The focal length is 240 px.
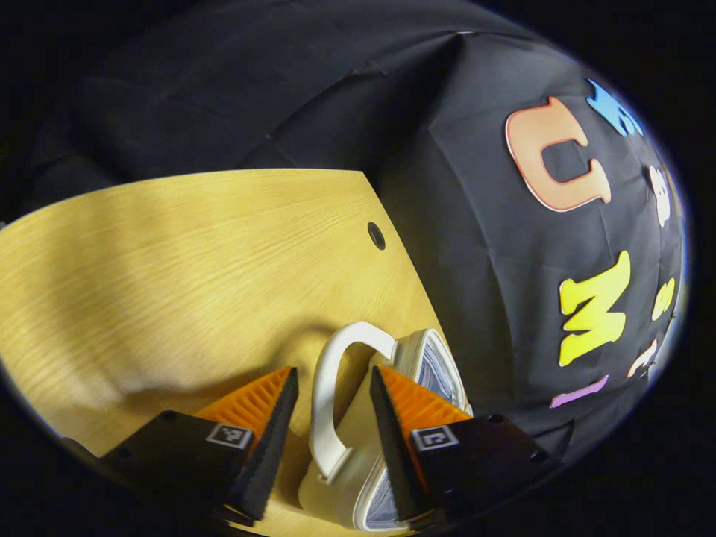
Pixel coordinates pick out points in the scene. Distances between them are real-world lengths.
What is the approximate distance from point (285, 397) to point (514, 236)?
508 mm

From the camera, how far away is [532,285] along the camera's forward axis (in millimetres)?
435

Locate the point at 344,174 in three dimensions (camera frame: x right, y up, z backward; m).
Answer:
(-0.020, 0.179, -0.367)

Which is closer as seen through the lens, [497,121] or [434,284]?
[497,121]

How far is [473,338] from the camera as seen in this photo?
0.55m

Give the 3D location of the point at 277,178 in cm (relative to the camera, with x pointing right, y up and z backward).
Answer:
(-7.4, 9.7, -19.9)

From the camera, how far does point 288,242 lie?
7.27 inches

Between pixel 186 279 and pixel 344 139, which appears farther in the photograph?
pixel 344 139

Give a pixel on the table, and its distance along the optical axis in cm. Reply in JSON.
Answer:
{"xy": [180, 253], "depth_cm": 10.1}

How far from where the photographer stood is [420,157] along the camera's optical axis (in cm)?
41.4

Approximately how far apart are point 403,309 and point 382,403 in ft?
0.92

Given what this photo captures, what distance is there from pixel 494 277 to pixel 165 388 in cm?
55.9

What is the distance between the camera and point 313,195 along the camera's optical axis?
247 millimetres

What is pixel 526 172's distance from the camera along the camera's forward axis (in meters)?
0.36

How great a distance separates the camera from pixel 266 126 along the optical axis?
0.38 meters

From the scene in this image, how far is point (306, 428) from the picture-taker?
12.4cm

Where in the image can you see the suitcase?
[355, 455]

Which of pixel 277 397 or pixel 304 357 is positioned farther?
pixel 304 357

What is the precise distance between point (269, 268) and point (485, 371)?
0.71 meters
